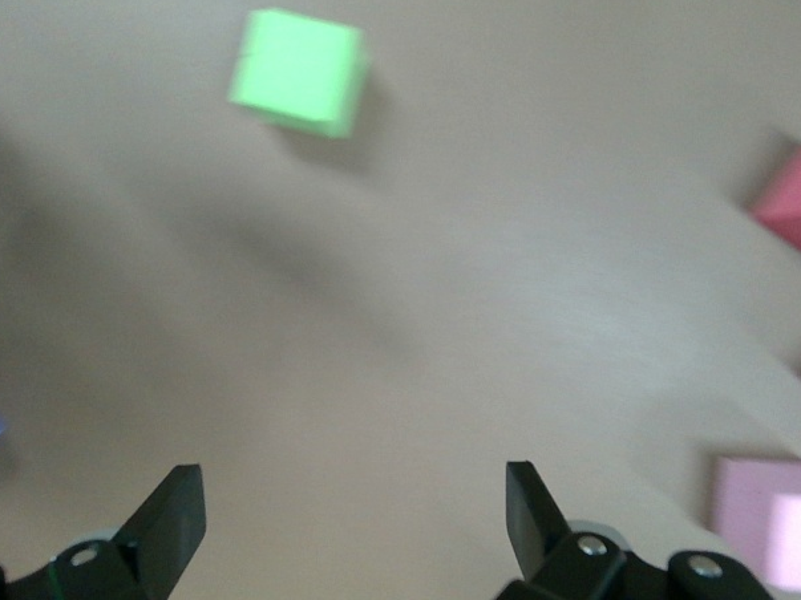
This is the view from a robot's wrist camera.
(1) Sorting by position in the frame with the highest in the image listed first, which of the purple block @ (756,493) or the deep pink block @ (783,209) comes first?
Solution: the deep pink block
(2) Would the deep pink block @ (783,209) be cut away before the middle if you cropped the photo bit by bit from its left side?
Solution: no
